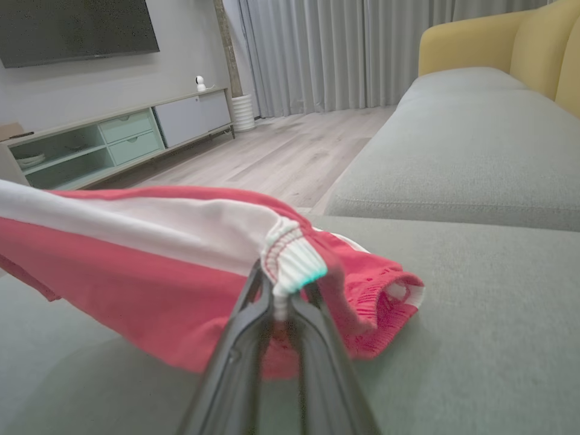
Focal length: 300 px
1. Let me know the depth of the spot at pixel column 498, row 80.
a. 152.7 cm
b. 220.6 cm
a.
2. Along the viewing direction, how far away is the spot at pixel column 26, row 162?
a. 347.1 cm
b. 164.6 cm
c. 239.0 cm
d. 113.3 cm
b.
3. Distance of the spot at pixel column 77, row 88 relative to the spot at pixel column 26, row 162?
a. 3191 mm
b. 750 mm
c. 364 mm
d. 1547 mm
b.
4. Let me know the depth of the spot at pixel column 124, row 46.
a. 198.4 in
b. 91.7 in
b.
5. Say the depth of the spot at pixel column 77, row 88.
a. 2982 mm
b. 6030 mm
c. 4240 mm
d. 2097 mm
d.
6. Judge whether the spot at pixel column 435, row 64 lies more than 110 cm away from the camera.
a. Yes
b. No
a.
